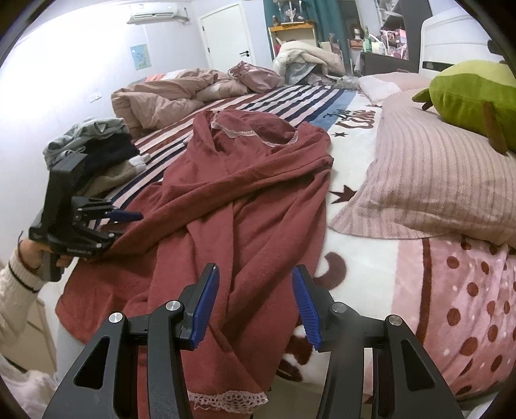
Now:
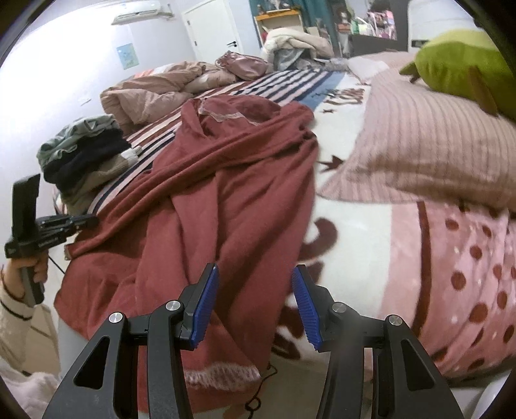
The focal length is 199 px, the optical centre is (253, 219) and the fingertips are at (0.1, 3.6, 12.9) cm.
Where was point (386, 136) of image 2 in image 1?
[399, 172]
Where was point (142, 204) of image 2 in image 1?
[153, 221]
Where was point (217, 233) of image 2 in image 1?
[232, 262]
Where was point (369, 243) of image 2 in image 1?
[374, 280]
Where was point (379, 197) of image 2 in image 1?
[388, 234]
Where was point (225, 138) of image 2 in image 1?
[240, 160]
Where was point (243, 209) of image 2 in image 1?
[256, 237]
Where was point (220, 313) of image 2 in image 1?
[228, 335]
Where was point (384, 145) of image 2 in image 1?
[396, 182]
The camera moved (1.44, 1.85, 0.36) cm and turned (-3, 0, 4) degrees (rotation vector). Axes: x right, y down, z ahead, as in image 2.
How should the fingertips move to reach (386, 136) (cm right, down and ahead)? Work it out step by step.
Match in image 1: (399, 172)
Lens distortion: too large to triangulate
Depth by eye ≈ 17.1 cm
Right of the camera ≈ 14.8 cm
Down from the camera ≈ -9.3 cm
Offset = (right, down, depth) − fingertips = (14.8, -9.3, 17.1) − (0.1, 3.6, 12.9) = (14.7, -12.9, 4.2) cm
Between the fingers? no
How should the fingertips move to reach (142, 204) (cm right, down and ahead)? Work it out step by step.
Match in image 1: (153, 221)
Lens distortion: too large to triangulate
Depth by eye ≈ 22.8 cm
Right of the camera ≈ -14.4 cm
Down from the camera ≈ -1.8 cm
Offset = (right, down, depth) − fingertips = (-14.4, -1.8, 22.8) − (0.1, 3.6, 12.9) = (-14.5, -5.4, 9.9) cm
Between the fingers? no
